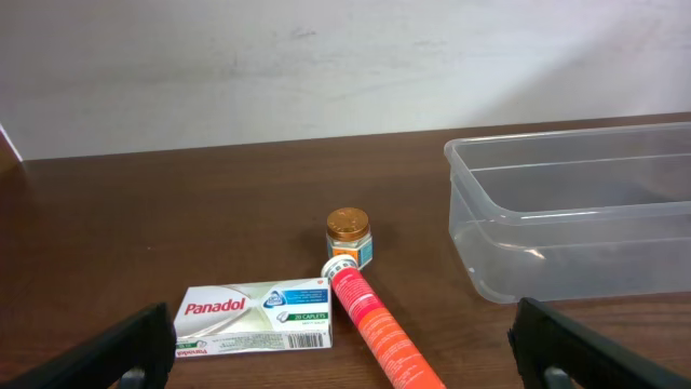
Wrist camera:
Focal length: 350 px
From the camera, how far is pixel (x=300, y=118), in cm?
61 cm
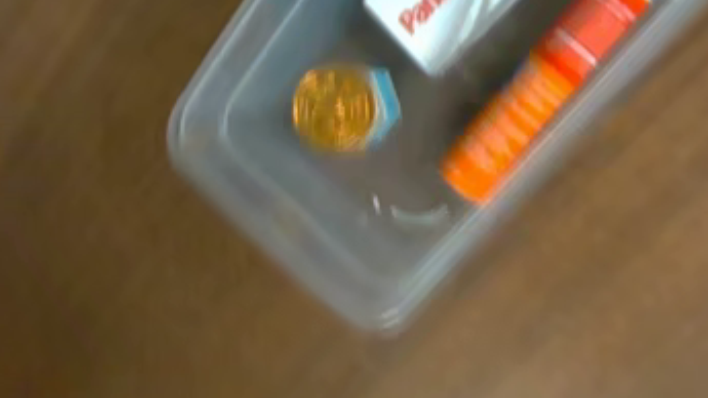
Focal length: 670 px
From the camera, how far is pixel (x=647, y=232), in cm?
33 cm
